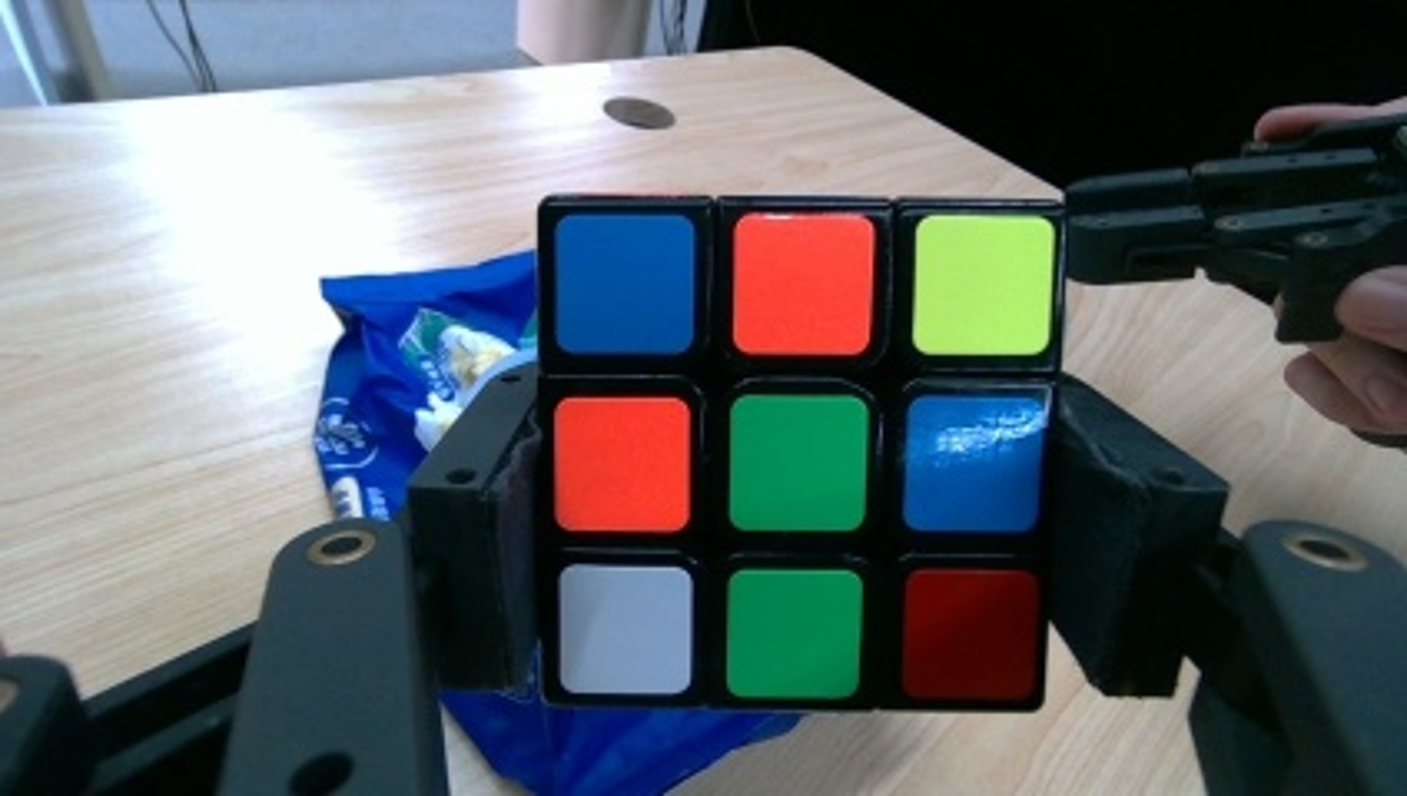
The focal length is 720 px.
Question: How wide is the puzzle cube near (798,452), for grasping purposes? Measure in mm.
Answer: 61 millimeters

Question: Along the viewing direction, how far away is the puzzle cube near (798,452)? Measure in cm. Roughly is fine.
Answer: 9 centimeters

